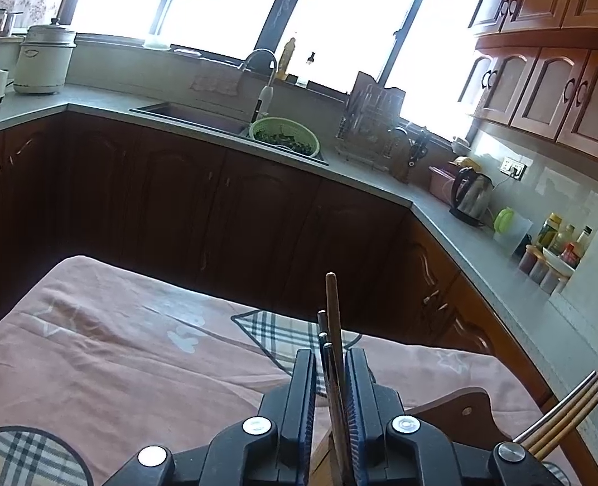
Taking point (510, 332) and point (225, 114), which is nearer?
point (510, 332)

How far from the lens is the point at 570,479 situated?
287 mm

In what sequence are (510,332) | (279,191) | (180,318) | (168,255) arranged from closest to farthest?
(180,318) → (510,332) → (279,191) → (168,255)

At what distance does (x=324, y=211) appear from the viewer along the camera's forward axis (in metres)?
1.290

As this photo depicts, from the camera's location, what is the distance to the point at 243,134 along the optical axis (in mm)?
1400

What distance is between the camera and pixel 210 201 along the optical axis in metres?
1.255

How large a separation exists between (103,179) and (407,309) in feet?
4.062

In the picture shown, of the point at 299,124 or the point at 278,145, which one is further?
the point at 299,124

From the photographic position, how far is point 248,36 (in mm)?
1643

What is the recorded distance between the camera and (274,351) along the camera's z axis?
40.5 cm

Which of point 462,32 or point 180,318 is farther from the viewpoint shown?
point 462,32

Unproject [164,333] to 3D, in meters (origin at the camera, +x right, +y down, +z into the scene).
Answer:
(-0.157, 0.101, 0.366)

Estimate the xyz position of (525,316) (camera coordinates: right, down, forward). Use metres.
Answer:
(0.522, 0.163, 0.654)

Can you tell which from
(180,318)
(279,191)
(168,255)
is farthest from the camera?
(168,255)

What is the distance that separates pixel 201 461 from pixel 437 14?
2.222 m

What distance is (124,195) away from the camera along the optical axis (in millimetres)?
1220

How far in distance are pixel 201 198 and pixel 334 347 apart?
121.4 centimetres

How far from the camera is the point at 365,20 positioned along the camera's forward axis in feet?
5.294

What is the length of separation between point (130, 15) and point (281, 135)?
1270 millimetres

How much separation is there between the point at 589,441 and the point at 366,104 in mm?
1514

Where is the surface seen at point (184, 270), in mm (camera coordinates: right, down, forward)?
(-483, 110, 1384)

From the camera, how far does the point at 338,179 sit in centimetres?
123.8

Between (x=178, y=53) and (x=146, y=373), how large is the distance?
169.1 cm
